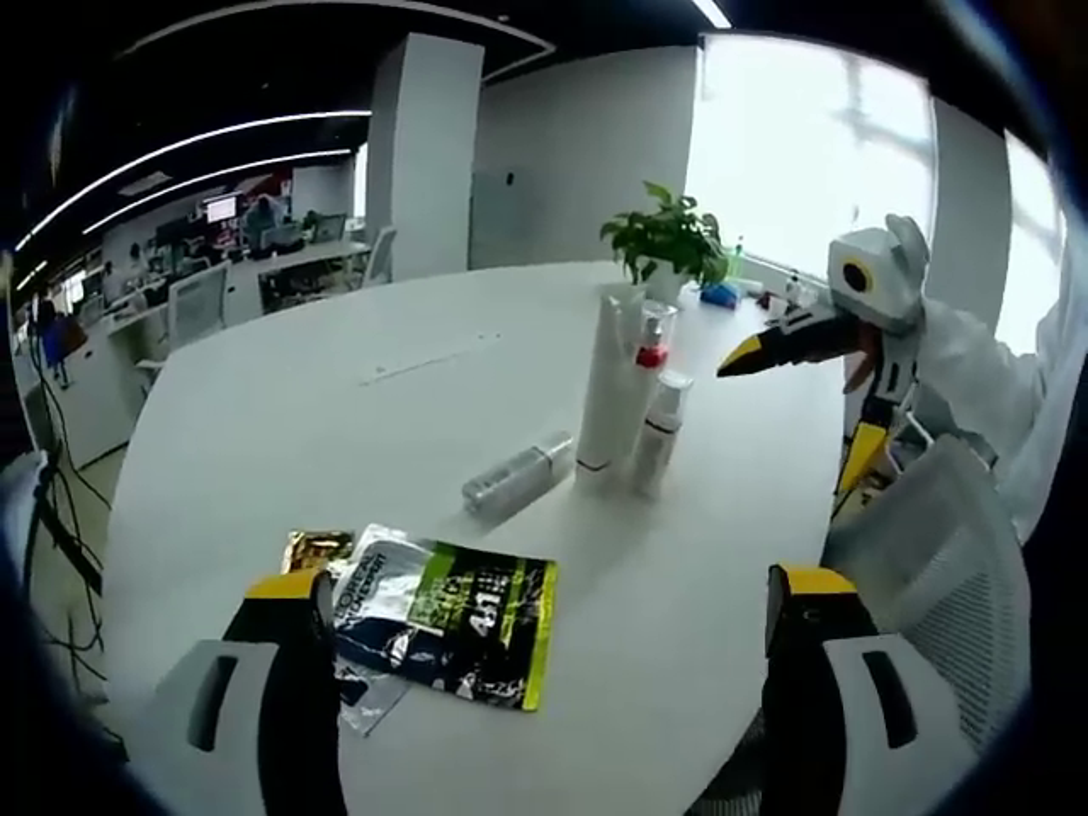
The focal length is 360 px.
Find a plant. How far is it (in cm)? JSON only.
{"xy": [667, 238], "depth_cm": 87.8}
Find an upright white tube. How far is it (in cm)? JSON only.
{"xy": [607, 383], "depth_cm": 26.7}
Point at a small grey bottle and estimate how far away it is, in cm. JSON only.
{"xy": [517, 475], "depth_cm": 30.9}
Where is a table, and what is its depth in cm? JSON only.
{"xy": [340, 408], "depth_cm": 41.5}
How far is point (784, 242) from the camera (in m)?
1.844
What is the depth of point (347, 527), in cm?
26.4
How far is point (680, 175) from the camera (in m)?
2.101
